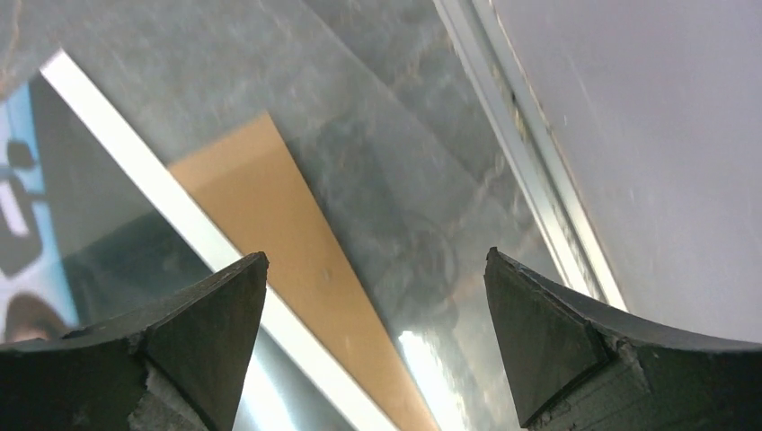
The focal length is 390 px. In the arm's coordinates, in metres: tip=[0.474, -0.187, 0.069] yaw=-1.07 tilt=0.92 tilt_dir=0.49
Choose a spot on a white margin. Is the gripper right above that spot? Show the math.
White margin: pixel (138, 162)
Where the gripper would land: (374, 252)
Offset right in the image ≈ -0.123 m
Offset up in the image ≈ 0.048 m
Image right, in the arm's axes = (cos(yaw), sin(yaw)) = (cos(-1.07), sin(-1.07)) = (0.480, -0.877)
Image up, in the arm's axes = (-sin(yaw), cos(yaw)) = (0.877, 0.480)
Move = offset right * image right + offset up * image up = -0.123 * (0.480, -0.877) + 0.048 * (0.877, 0.480) = (-0.017, 0.131) m
Target = tip + move = (0.474, -0.187) + (-0.017, 0.131) = (0.457, -0.056) m
Length of the move = sqrt((-0.017)^2 + 0.131^2) = 0.132 m
Lined up (within 0.02 m)? 0.132 >= 0.02, so no
